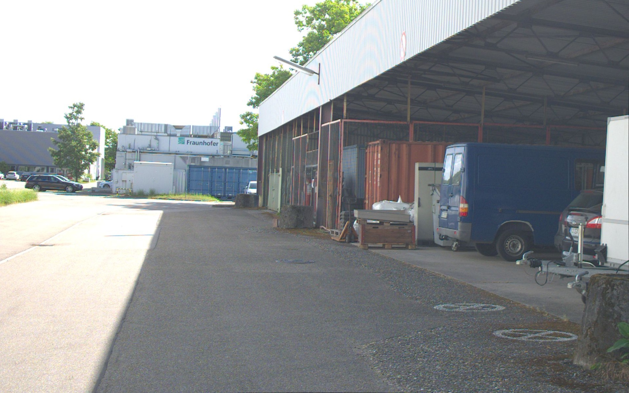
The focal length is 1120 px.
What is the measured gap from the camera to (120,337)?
10710 millimetres

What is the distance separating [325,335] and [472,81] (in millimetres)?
28869

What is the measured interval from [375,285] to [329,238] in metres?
12.2

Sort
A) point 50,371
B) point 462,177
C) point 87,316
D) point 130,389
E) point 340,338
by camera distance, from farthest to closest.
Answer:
point 462,177, point 87,316, point 340,338, point 50,371, point 130,389

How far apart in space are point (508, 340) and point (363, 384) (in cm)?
282

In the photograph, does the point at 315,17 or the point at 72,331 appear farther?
the point at 315,17

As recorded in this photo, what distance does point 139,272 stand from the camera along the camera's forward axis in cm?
1784

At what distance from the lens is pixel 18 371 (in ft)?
28.9

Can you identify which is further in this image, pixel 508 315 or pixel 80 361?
pixel 508 315

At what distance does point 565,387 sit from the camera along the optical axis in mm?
8341

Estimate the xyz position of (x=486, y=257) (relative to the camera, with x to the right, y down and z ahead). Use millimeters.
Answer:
(3540, 1312, 22814)

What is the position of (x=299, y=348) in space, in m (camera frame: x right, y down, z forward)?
(-0.12, 1.41, 10.21)

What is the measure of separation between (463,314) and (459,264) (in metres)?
7.76

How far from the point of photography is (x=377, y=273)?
1867 cm

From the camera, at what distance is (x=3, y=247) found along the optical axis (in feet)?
78.1

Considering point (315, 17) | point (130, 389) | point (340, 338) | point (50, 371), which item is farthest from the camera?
point (315, 17)

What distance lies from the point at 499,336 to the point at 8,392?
5.05 m

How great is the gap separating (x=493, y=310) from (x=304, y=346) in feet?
12.3

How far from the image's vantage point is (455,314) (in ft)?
42.8

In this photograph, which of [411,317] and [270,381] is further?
[411,317]

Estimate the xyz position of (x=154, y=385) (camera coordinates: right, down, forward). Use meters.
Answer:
(-1.16, 1.41, 8.23)

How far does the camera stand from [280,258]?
70.6ft

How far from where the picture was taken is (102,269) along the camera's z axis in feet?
60.5
